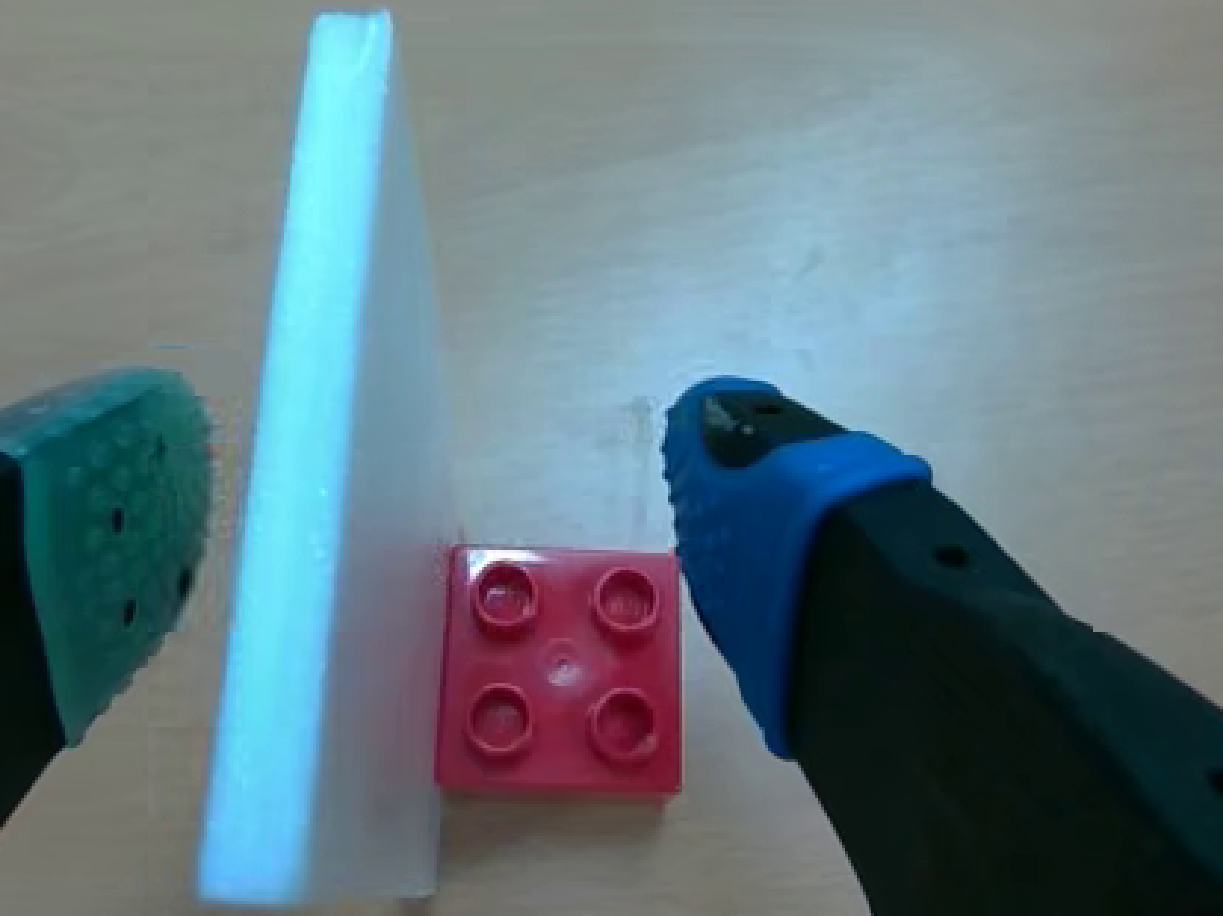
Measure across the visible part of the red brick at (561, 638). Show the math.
True size ≈ 3.4 cm
Edges: (559, 797), (563, 552)
Apparent size = √((563 − 559)² + (797 − 552)²) = 245 px
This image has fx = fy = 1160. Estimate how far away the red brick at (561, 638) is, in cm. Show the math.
Distance from the camera = focal length × true size / apparent size = 1160 × 3.4 / 245 = 16.1 cm
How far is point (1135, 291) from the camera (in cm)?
20.7
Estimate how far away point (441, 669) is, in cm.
15.6
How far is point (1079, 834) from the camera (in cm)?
7.7
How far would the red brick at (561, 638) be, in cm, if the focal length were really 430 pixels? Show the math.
Distance from the camera = focal length × true size / apparent size = 430 × 3.4 / 245 = 6.0 cm
